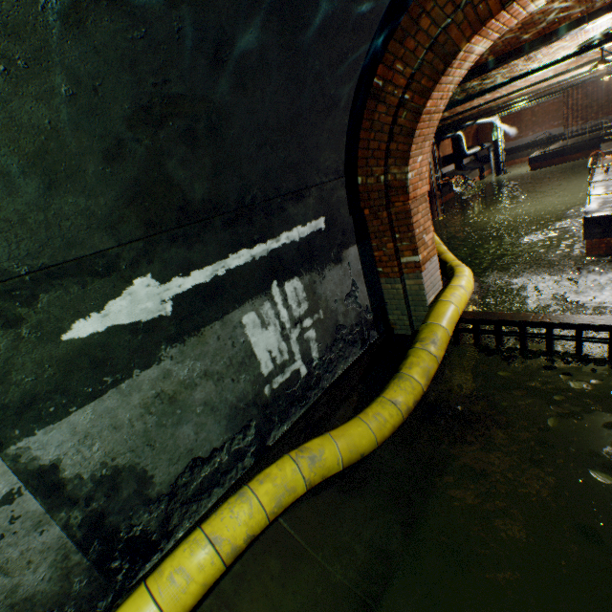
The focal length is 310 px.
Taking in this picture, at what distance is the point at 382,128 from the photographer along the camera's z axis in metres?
3.88

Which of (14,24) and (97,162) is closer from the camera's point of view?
(14,24)

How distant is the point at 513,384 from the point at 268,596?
149 inches

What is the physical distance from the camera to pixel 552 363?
13.9 ft

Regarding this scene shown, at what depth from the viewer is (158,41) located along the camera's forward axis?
6.08 ft

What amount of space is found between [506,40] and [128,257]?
824 centimetres

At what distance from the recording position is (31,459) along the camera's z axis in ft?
6.63

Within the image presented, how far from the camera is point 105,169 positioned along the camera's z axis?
6.66 feet

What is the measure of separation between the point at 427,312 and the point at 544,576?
3028 millimetres

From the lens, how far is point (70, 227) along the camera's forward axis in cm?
200

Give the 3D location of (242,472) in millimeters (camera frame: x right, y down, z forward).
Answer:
(-673, 1765, 3236)

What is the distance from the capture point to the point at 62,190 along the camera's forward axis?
1902 mm

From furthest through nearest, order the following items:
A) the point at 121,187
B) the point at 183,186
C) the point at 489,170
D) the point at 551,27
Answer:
the point at 489,170 > the point at 551,27 > the point at 183,186 > the point at 121,187

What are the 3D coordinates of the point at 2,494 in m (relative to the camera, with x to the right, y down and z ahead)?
(-1.91, 1.19, 1.93)

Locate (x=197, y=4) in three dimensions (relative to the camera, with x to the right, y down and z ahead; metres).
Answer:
(-0.66, -1.84, 1.86)

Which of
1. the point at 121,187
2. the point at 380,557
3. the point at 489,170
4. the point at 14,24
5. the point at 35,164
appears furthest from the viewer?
the point at 489,170

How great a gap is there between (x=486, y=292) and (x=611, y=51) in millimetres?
13401

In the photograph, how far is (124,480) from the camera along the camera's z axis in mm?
2434

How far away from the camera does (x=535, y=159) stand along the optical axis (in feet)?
91.7

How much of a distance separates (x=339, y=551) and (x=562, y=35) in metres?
9.52

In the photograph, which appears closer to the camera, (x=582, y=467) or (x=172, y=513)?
(x=172, y=513)

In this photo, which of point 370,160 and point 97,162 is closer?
point 97,162

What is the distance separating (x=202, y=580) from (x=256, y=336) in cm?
206
